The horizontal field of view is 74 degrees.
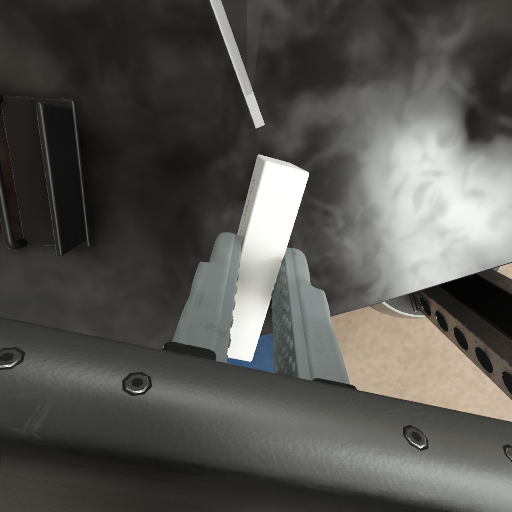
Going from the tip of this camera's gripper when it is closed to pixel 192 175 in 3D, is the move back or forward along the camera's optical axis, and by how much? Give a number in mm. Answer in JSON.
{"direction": "forward", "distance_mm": 86}

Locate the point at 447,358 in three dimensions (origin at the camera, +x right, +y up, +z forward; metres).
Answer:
(0.866, -0.463, 1.530)

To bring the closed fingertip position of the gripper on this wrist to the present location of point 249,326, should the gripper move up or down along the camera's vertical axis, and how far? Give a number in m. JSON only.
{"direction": "down", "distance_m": 0.030}

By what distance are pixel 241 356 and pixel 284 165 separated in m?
0.087

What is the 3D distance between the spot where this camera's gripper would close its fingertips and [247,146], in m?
0.112

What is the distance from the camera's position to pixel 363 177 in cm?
24.2

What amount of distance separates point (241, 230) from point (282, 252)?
0.102ft

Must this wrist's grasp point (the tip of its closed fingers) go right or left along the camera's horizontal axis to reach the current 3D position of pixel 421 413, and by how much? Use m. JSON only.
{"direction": "right", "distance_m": 0.032}

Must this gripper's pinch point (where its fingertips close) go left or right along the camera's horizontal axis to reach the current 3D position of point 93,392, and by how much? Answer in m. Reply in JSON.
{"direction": "left", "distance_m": 0.026}

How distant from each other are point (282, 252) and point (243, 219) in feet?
0.118

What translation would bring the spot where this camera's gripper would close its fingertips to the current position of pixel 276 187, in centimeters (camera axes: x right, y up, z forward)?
(0.7, 2.8, -2.2)

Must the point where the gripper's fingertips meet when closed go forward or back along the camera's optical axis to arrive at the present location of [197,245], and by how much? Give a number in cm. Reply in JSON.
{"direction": "forward", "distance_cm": 10.2}

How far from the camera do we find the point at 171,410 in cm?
5.4

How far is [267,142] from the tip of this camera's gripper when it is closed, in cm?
11.3

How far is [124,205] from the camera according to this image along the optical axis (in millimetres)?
244

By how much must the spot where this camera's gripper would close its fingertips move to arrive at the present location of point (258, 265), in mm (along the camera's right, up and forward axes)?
(0, -2, -11)

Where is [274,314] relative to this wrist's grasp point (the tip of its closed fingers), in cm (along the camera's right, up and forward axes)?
(0.7, -2.1, -2.0)

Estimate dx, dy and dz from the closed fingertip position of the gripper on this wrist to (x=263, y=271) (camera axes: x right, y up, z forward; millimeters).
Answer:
(3, -5, -10)

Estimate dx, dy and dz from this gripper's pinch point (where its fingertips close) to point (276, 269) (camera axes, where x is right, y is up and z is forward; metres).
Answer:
(0.008, -0.004, -0.010)

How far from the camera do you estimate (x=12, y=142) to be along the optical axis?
0.224 m
